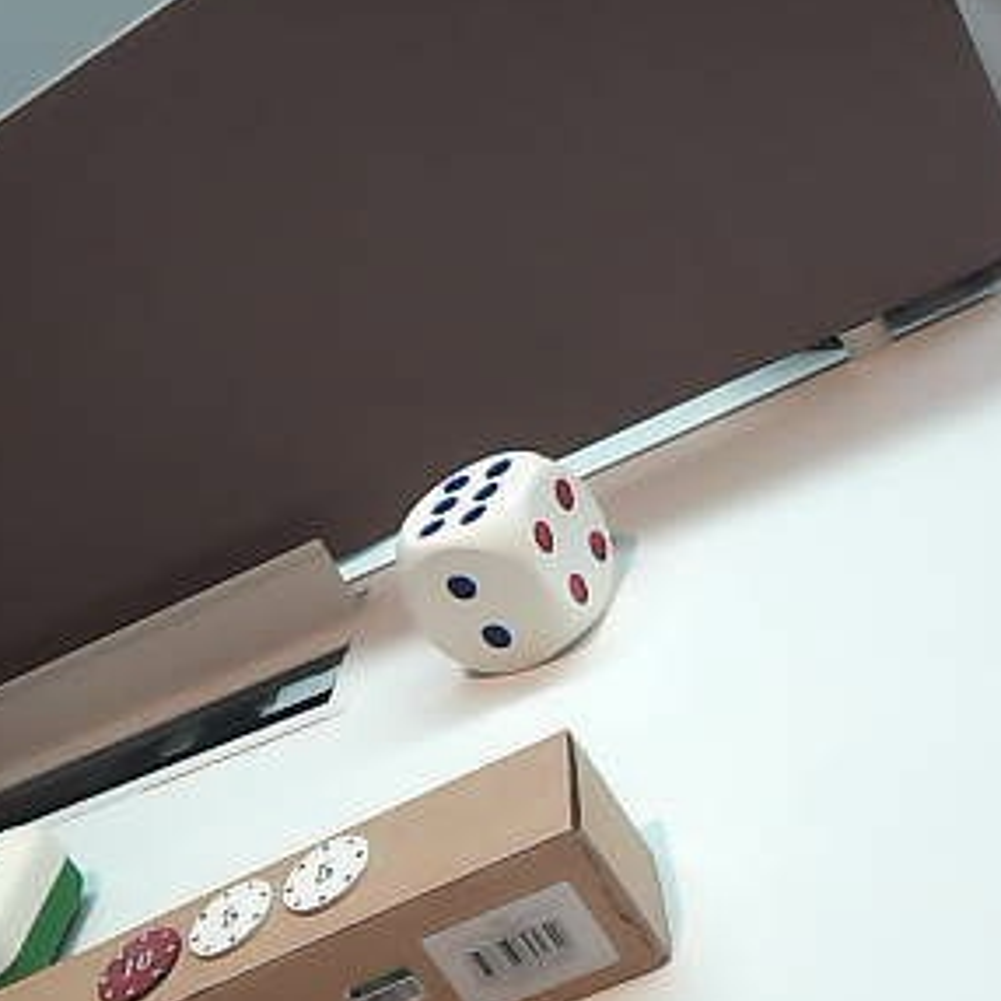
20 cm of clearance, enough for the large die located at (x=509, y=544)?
yep
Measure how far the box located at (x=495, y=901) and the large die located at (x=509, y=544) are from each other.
approx. 23.2 cm
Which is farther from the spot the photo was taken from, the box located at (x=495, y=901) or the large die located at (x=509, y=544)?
the large die
